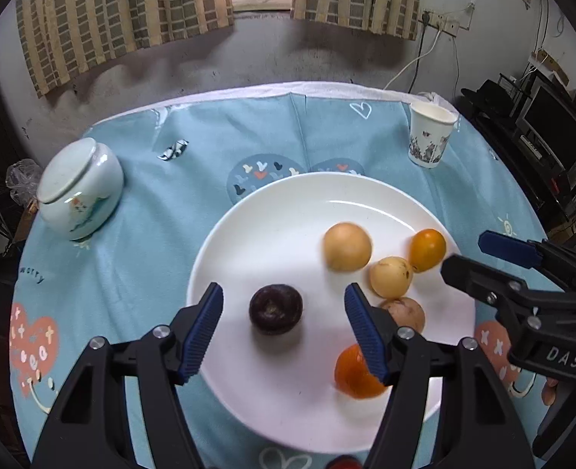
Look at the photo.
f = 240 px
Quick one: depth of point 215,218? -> 0.239m.
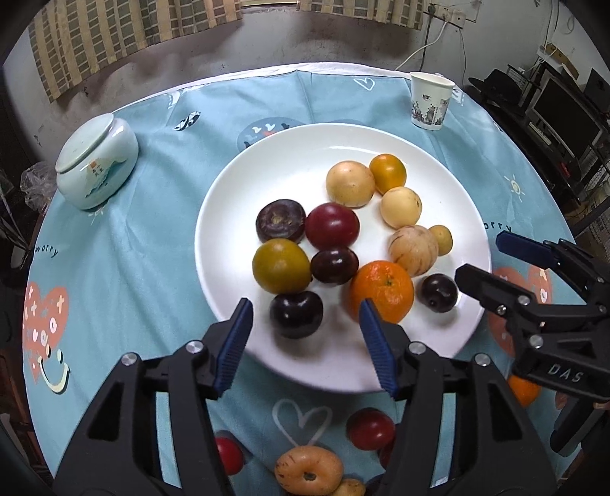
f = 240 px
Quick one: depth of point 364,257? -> 0.190m.
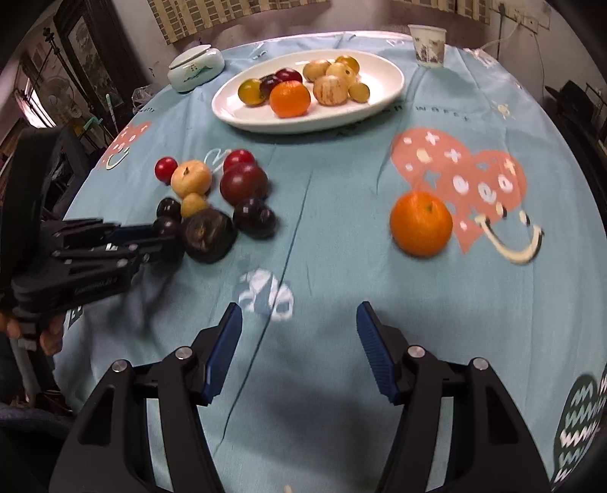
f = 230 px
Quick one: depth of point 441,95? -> 0.227m.
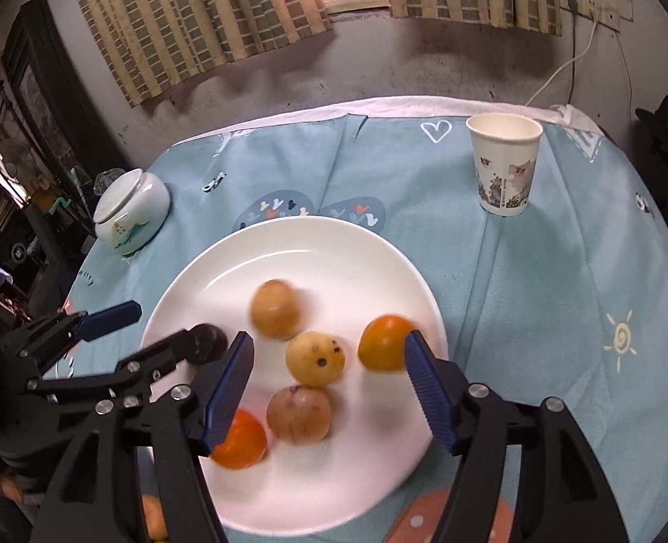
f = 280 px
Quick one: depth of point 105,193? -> 0.320m.
